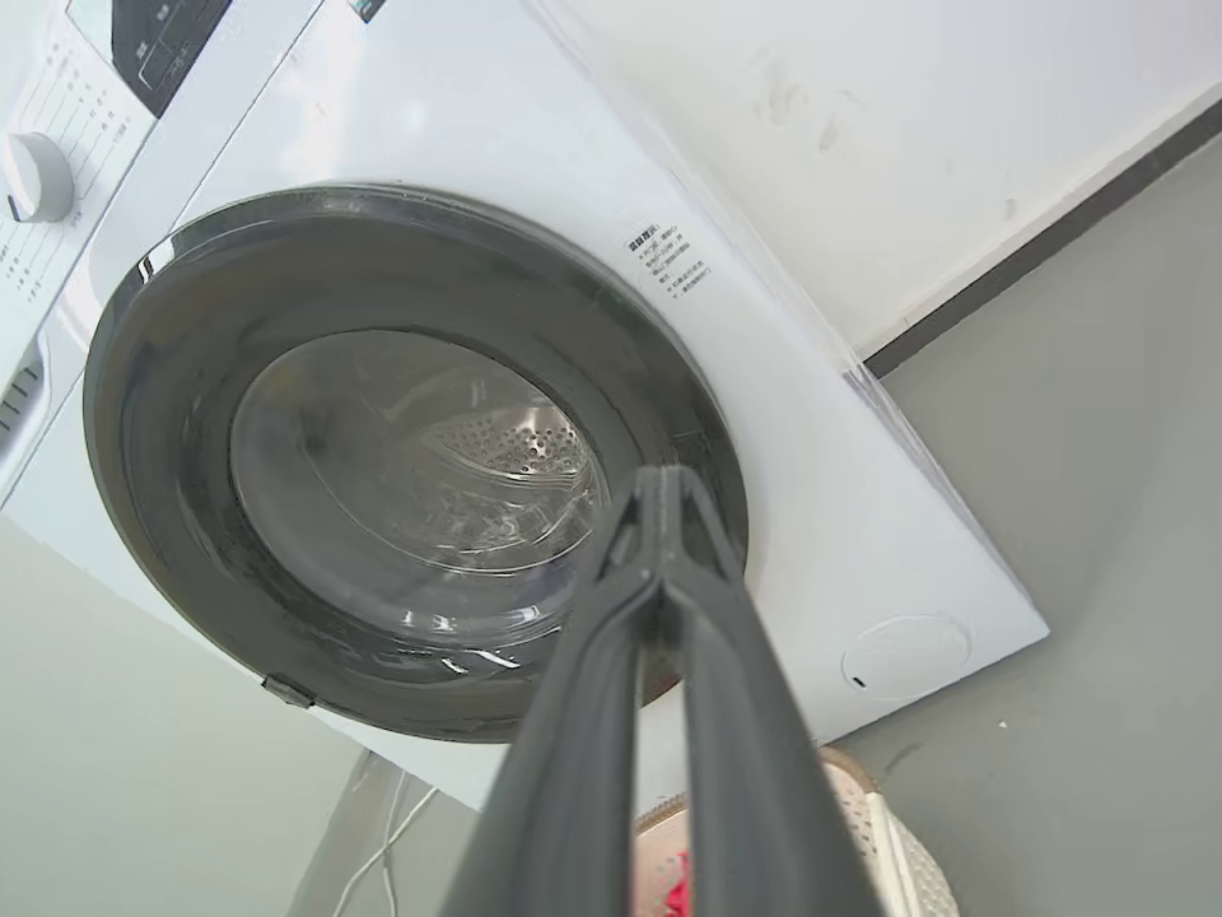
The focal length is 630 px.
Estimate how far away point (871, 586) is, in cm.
52.6
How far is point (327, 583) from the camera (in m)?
0.572
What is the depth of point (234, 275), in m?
0.379
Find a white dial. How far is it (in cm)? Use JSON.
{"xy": [41, 178], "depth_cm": 38.0}
